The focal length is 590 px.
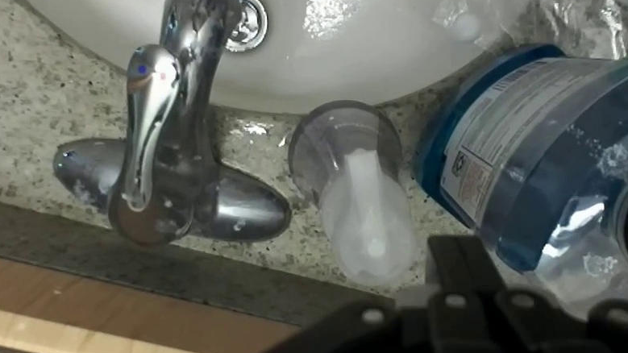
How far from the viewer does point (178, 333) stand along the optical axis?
312 millimetres

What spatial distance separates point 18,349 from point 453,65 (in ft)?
1.034

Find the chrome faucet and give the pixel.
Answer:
[179, 126]

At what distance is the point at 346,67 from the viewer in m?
0.416

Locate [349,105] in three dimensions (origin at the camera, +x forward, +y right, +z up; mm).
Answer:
(407, 25, 49)

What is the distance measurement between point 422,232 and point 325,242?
72 millimetres

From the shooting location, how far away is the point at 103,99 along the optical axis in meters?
0.404

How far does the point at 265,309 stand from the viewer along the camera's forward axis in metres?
0.366

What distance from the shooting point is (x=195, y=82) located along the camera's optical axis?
330 millimetres

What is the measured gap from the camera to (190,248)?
1.397ft

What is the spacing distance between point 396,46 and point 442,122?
68 millimetres

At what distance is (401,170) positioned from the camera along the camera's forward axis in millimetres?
423

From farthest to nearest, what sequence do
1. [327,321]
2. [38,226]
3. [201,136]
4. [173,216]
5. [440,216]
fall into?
[440,216]
[38,226]
[201,136]
[173,216]
[327,321]

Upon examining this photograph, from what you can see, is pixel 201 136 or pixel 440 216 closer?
pixel 201 136

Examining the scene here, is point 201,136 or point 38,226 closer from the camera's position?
point 201,136

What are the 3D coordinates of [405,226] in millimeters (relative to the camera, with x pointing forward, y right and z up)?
(228, 36, -20)

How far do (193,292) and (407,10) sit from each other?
234mm

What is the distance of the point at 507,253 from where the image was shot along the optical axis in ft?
0.824
